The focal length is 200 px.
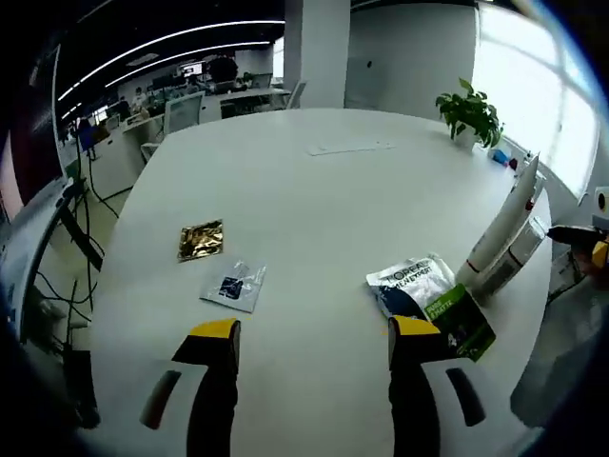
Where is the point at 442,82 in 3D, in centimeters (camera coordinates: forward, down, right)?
(160.7, -184.5, 169.4)

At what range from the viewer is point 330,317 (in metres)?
0.18

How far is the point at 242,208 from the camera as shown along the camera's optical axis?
0.29 metres

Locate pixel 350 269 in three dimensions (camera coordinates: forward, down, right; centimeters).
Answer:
(21.9, 4.7, 4.7)

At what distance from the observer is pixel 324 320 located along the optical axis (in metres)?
0.18

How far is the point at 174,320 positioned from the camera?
6.30 inches

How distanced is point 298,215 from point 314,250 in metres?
0.07

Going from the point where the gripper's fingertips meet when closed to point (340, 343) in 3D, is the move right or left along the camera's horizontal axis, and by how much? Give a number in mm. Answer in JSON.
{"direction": "right", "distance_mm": 31}

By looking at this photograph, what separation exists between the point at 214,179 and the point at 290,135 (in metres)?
0.30

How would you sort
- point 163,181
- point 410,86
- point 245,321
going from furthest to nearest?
point 410,86
point 163,181
point 245,321

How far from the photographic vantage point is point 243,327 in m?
0.17

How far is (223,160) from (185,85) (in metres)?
4.41

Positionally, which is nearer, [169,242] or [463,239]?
[169,242]

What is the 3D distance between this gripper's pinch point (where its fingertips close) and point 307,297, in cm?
7.2

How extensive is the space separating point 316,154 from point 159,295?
41.3cm

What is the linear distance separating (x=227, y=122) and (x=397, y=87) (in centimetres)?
276.2

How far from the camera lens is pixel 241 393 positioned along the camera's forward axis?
11.9 cm

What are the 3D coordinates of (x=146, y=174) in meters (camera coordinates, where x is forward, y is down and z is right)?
(0.399, -0.144, -0.439)

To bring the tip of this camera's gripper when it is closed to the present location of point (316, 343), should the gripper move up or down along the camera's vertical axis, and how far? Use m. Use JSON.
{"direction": "down", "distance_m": 0.053}

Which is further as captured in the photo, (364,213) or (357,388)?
(364,213)

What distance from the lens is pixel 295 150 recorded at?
461 millimetres

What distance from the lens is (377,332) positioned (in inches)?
6.51

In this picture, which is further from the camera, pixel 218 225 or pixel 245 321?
pixel 218 225

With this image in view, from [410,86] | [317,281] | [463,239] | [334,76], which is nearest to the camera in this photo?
[317,281]

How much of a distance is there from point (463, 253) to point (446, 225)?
6.4 centimetres

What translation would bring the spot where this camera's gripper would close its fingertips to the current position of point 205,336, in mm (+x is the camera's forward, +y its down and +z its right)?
(-46, 2, -48)

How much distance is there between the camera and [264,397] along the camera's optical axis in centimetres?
11.9
